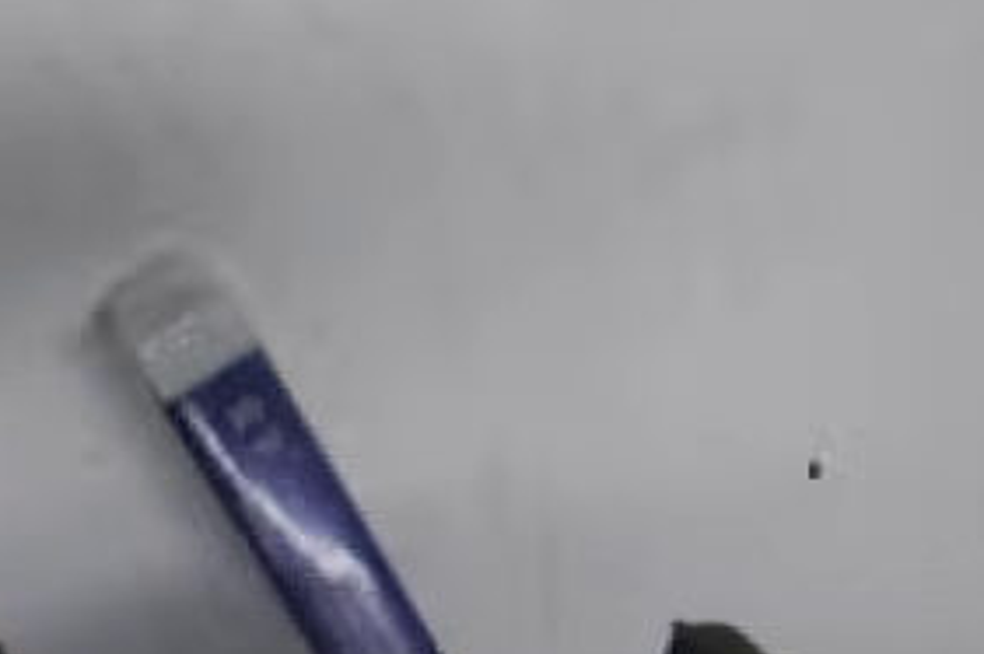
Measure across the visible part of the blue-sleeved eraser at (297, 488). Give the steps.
True size: about 1.1 cm
Edges: (236, 527), (334, 466)
Size in pixels = sqrt((334 - 236)^2 + (527 - 466)^2) = 115 px
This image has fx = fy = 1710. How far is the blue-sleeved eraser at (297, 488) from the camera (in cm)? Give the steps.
Distance = focal length * true size / size in pixels = 1710 * 1.1 / 115 = 16.4 cm
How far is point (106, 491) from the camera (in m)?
0.172
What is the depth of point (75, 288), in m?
0.166
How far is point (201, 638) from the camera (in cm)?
17.9
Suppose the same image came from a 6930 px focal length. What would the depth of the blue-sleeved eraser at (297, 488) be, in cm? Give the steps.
Distance = focal length * true size / size in pixels = 6930 * 1.1 / 115 = 66.3 cm
